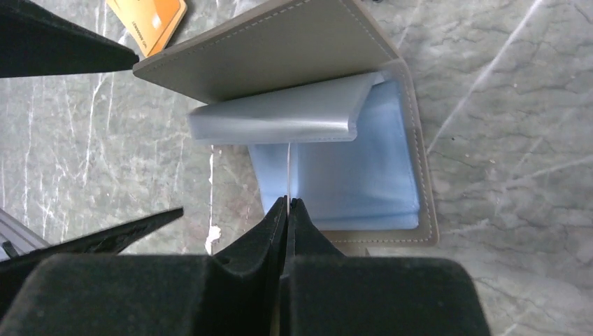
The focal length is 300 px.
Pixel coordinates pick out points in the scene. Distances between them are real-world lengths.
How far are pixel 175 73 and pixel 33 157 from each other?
0.398 metres

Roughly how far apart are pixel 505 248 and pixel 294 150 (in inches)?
4.42

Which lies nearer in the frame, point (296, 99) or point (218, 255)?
point (218, 255)

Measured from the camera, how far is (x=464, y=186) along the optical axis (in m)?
0.141

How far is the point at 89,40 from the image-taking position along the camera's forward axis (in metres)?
0.143

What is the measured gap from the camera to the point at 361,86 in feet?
0.419

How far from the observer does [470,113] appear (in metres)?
0.135

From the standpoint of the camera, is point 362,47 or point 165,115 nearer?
point 362,47

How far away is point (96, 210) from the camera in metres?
0.331

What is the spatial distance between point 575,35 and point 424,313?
140 millimetres

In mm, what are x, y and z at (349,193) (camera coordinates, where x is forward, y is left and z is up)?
(158, -25, -14)

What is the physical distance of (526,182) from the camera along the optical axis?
129 millimetres

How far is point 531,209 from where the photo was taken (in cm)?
13.0

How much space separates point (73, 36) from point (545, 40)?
20.1 centimetres

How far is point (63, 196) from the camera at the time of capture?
0.369m

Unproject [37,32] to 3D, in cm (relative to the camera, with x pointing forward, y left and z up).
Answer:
(12.8, 11.3, 5.7)

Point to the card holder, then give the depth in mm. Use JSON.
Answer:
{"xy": [280, 49], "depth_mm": 114}

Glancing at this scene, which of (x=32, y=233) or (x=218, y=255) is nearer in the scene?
(x=218, y=255)
